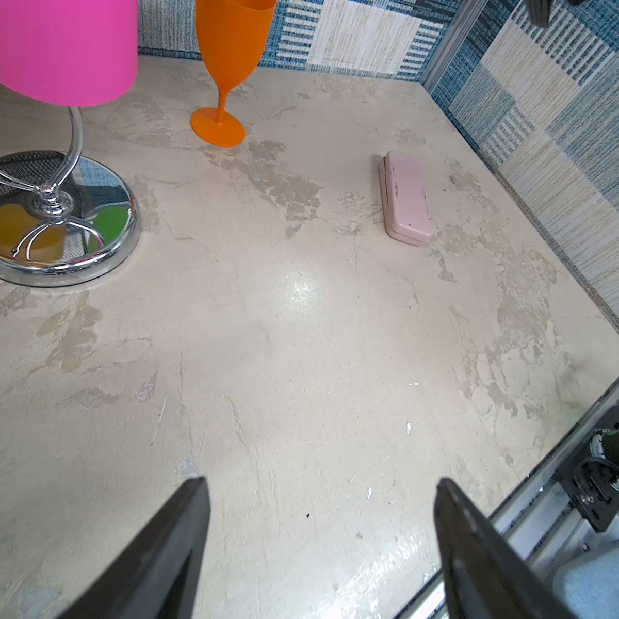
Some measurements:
| gripper tip distance to the orange flute (cm) | 41.6 |
